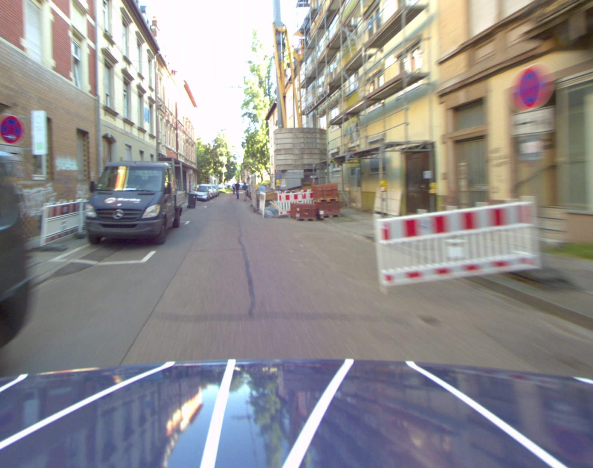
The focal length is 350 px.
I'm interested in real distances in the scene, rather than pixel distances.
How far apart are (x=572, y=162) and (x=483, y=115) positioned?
7.49 ft

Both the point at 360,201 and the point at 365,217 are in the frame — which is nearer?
the point at 365,217

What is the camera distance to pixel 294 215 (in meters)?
14.7

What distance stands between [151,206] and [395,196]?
917cm

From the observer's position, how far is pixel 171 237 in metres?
10.9

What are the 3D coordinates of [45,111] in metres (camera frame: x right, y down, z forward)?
(-7.81, -3.74, 9.14)

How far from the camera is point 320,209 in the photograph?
14.6 meters

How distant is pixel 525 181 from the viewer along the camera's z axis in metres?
8.48

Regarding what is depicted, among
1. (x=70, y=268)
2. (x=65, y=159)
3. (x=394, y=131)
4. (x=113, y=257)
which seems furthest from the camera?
(x=394, y=131)

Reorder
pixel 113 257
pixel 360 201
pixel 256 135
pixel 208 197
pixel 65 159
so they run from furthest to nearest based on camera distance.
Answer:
pixel 256 135 > pixel 208 197 > pixel 360 201 > pixel 65 159 > pixel 113 257

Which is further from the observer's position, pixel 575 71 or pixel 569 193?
pixel 569 193

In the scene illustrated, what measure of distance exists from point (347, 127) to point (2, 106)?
15.5 metres

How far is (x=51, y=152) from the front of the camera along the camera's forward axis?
9.61 meters

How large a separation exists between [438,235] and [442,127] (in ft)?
22.6

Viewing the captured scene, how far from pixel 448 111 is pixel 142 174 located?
28.7 ft

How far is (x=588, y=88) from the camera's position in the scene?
6806 mm

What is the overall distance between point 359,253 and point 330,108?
14.6 metres

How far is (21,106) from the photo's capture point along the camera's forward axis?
8027 millimetres

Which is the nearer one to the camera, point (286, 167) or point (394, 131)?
point (394, 131)

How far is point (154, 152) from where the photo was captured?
23.8 metres

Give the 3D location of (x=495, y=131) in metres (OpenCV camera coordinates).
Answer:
(4.47, -2.44, 8.82)

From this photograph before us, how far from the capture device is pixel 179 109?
117 feet

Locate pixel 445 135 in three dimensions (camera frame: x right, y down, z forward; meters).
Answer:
(4.13, -2.90, 10.70)
